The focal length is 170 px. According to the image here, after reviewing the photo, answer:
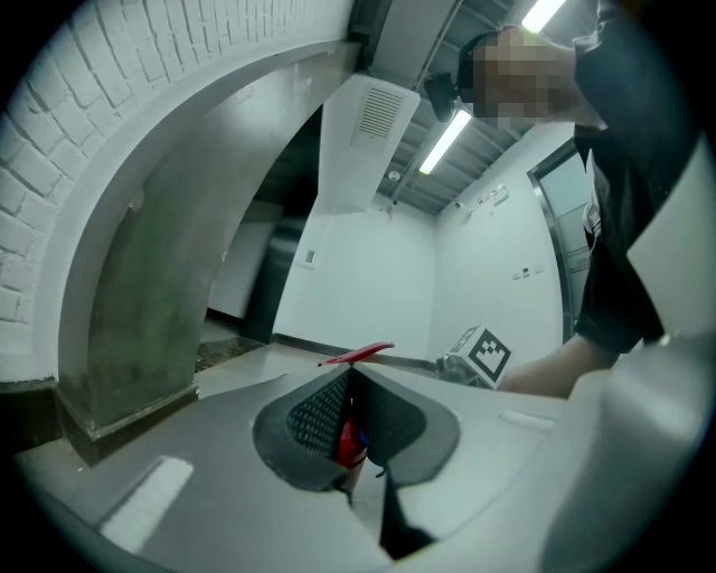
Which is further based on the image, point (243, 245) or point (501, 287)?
point (243, 245)

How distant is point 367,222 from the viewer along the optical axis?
299.9 centimetres

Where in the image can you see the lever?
(358,357)

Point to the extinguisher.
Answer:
(349, 440)

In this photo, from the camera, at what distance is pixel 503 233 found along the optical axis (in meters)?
1.665

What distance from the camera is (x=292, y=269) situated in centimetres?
254.5

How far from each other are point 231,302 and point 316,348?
1798mm

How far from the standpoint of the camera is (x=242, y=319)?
2.656 meters

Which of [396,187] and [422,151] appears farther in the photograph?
[396,187]

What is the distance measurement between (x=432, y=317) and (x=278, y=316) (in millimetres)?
2548

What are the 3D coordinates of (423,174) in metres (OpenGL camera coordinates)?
(1.252, 1.940, -2.556)

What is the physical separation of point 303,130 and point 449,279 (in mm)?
3141

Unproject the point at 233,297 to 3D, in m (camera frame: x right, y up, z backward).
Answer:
(-2.168, -0.249, -2.700)

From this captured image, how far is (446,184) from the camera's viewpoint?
259.5 centimetres

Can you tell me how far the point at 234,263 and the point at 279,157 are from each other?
2.062m

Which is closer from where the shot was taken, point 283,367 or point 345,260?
point 283,367

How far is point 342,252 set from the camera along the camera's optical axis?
2.769 meters

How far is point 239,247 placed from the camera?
2908 mm

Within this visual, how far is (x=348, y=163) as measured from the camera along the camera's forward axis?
6.909ft
